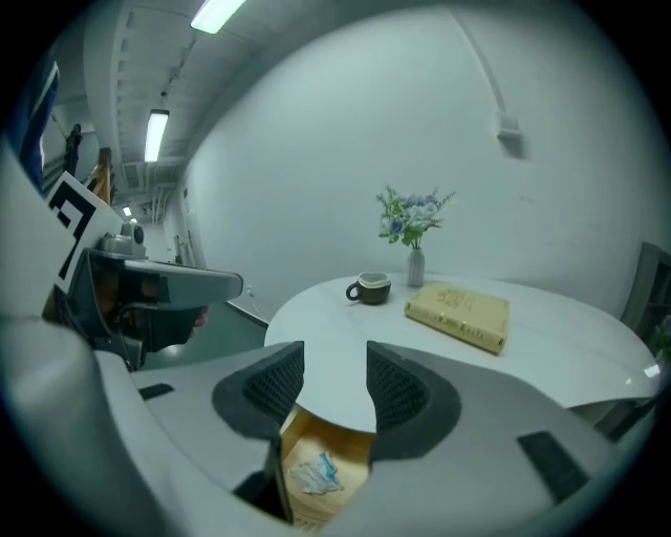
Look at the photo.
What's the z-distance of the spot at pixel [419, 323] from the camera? 33.6 cm
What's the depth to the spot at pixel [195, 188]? 170.3 cm
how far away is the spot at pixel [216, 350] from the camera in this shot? 120.6 cm
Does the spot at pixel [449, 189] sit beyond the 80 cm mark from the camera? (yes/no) no
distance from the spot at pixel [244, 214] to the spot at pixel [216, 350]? 129.6 cm
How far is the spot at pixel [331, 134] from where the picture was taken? 63.8 cm
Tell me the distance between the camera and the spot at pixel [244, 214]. 115.9 cm
